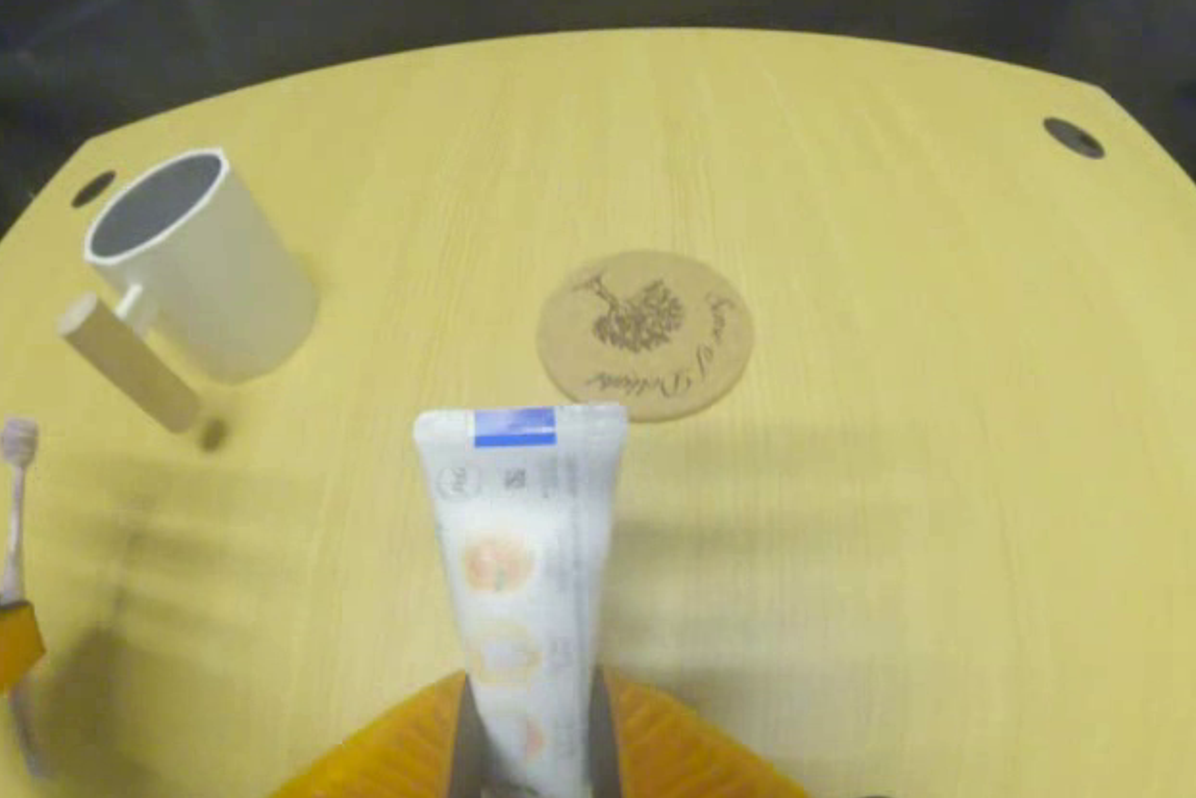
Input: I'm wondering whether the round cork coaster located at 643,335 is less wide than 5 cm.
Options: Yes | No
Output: No
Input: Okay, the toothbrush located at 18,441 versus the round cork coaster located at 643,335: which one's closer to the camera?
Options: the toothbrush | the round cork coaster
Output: the toothbrush
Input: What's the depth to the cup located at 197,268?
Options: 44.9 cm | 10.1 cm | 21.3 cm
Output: 21.3 cm
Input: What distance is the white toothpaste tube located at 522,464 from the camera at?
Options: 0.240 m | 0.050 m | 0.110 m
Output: 0.110 m
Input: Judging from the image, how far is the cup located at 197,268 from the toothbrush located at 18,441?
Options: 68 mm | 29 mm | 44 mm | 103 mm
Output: 103 mm
